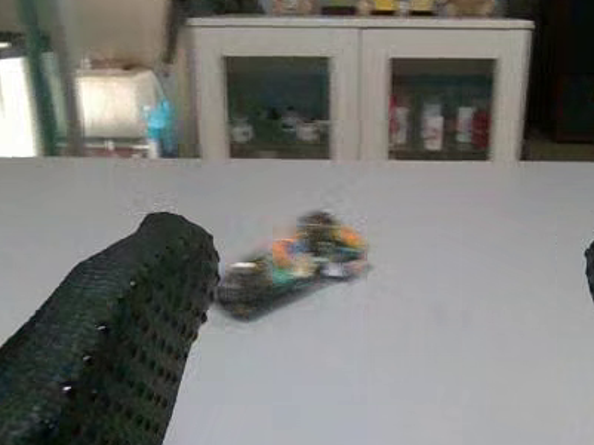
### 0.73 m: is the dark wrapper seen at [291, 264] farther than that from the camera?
no

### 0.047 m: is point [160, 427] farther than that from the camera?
yes

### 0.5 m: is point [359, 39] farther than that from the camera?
yes

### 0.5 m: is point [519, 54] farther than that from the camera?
yes

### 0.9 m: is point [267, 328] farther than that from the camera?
no

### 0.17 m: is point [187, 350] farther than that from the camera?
no

